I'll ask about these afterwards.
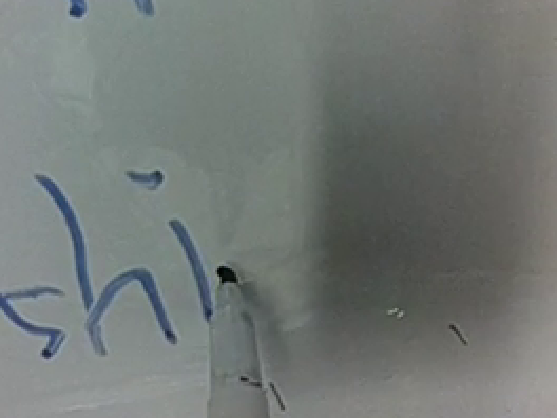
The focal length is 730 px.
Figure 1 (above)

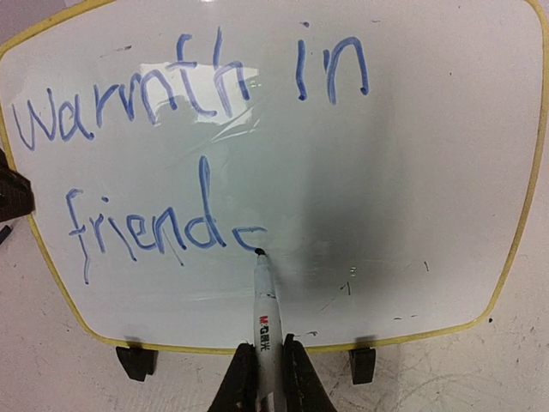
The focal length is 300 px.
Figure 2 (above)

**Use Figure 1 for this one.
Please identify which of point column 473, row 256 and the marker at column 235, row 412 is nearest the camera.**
I'd say the marker at column 235, row 412.

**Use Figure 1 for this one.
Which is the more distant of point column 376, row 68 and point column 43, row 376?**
My answer is point column 43, row 376.

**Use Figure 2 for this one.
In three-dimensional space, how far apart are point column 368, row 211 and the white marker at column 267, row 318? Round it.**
They're about 7 cm apart.

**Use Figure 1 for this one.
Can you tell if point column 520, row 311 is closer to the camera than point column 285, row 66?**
nope

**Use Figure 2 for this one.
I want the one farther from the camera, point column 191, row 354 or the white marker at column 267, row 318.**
Point column 191, row 354 is the more distant one.

